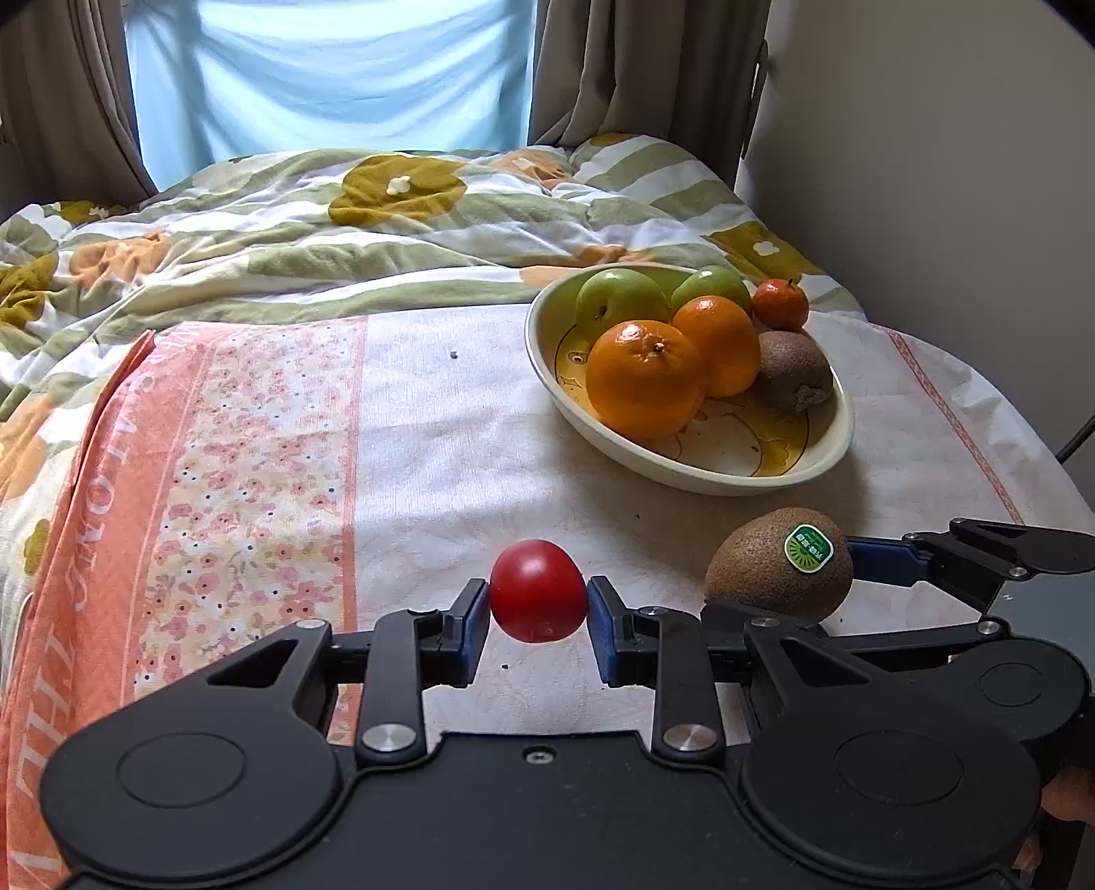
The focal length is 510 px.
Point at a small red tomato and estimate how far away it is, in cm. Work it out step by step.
Pixel: (538, 589)
Edges: (538, 539), (538, 643)
Size in pixels = 643 − 539 = 104 px
Actual size ≈ 3.1 cm
Depth = focal length × actual size / size in pixels = 510 × 3.1 / 104 = 15.2 cm
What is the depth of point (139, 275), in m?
0.638
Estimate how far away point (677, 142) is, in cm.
116.2
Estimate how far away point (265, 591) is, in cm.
19.4
